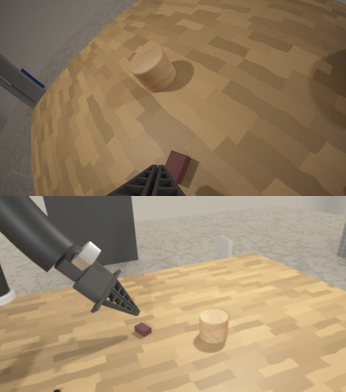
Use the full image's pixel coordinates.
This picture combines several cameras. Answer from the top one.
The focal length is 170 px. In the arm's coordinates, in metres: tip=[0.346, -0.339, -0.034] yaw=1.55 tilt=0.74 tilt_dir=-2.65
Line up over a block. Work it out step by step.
Block: at (177, 165)
Spot straight below the gripper: (170, 173)
Error right in the image ≈ 0.008 m
Error up in the image ≈ 0.007 m
Image right, in the arm's axes = (cos(yaw), sin(yaw)) = (cos(1.55), sin(1.55)) = (0.021, 1.000)
Image up, in the arm's axes = (-sin(yaw), cos(yaw)) = (-1.000, 0.021)
Move = error right × image right + error up × image up = 0.008 × (0.021, 1.000) + 0.007 × (-1.000, 0.021) = (-0.007, 0.008) m
Goal = tip + move = (0.346, -0.339) + (-0.007, 0.008) = (0.339, -0.331) m
Length of the move = √((-0.007)² + 0.008²) = 0.011 m
Already lined up (within 0.02 m)? 0.011 < 0.02, so yes
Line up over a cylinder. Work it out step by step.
Cylinder: at (152, 68)
Spot straight below the gripper: (170, 173)
Error right in the image ≈ -0.016 m
Error up in the image ≈ 0.125 m
Image right, in the arm's axes = (cos(yaw), sin(yaw)) = (cos(1.55), sin(1.55)) = (0.021, 1.000)
Image up, in the arm's axes = (-sin(yaw), cos(yaw)) = (-1.000, 0.021)
Move = error right × image right + error up × image up = -0.016 × (0.021, 1.000) + 0.125 × (-1.000, 0.021) = (-0.125, -0.013) m
Goal = tip + move = (0.346, -0.339) + (-0.125, -0.013) = (0.221, -0.352) m
Length of the move = √((-0.125)² + (-0.013)²) = 0.126 m
Already lined up (within 0.02 m)? 0.126 ≥ 0.02, so no
